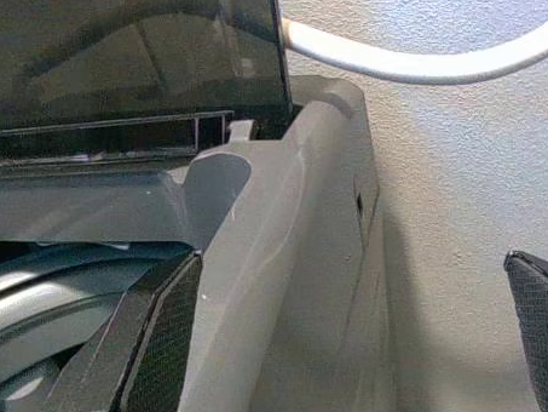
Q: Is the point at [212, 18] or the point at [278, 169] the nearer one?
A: point at [278, 169]
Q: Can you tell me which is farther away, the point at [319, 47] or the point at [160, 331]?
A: point at [319, 47]
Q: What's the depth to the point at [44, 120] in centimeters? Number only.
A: 40.2
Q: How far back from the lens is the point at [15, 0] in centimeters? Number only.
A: 34.9
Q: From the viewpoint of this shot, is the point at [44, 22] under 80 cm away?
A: Yes
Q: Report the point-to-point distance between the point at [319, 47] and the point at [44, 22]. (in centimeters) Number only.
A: 20.1
